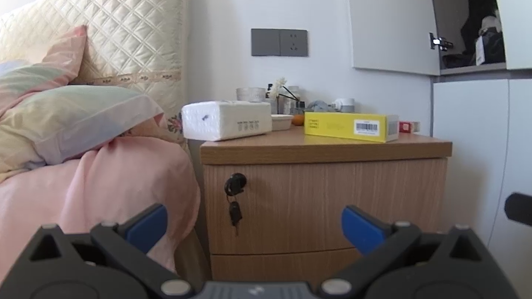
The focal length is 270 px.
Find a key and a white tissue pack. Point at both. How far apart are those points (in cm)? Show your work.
Key: pixel (234, 213), depth ~ 35.3 cm
White tissue pack: pixel (226, 120), depth ~ 40.0 cm
Difference in the image plane ~ 12.7 cm
Depth difference = 40.0 - 35.3 = 4.7 cm
Distance = sqrt(difference in the image plane**2 + depth difference**2) = sqrt(12.7**2 + 4.7**2) = 13.5 cm
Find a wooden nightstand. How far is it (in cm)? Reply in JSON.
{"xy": [325, 149], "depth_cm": 36.2}
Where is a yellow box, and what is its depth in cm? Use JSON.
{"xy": [349, 127], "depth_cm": 41.1}
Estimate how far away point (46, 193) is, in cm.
20.8
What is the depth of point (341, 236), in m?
0.389
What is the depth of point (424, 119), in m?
0.835
